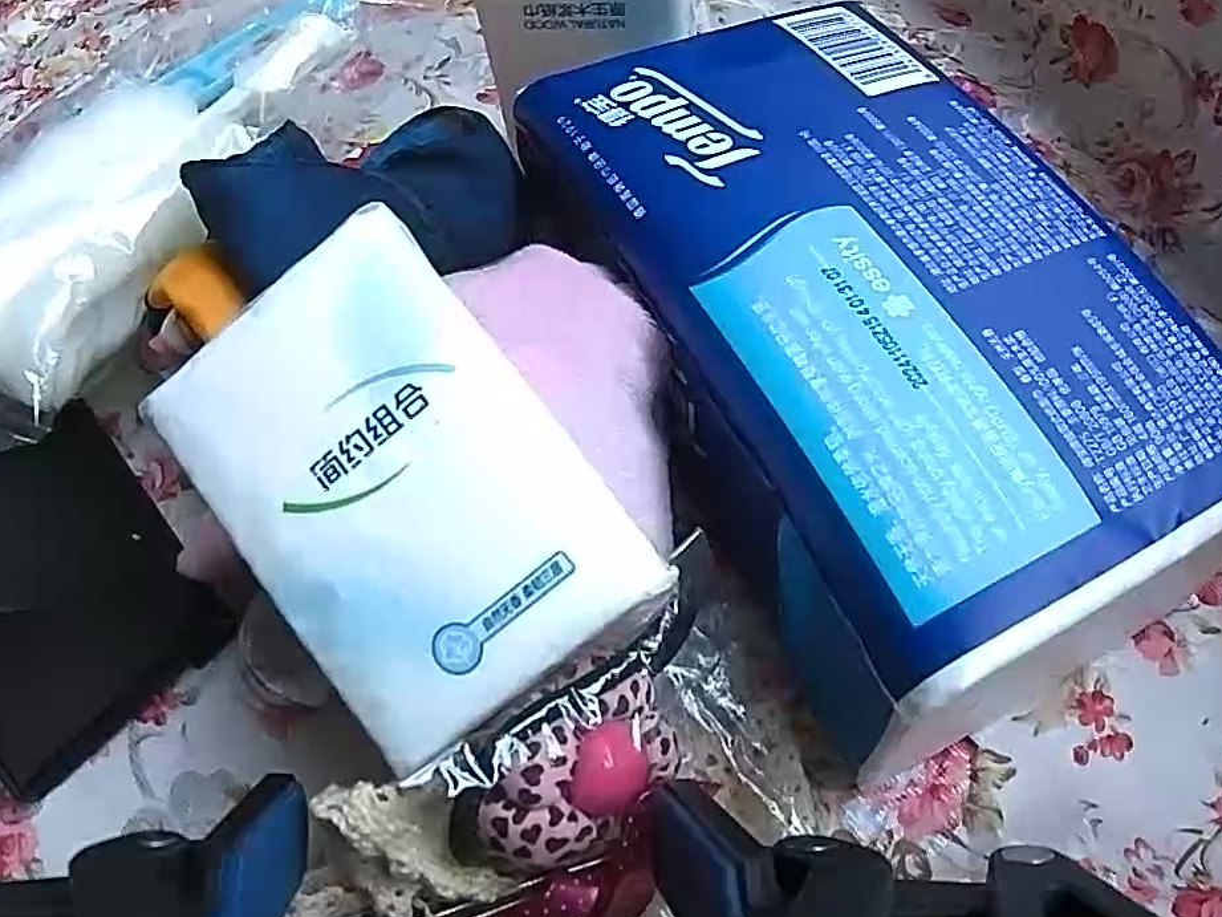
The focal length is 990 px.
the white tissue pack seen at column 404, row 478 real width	2.0 in.
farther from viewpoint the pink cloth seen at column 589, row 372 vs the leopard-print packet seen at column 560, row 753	The pink cloth.
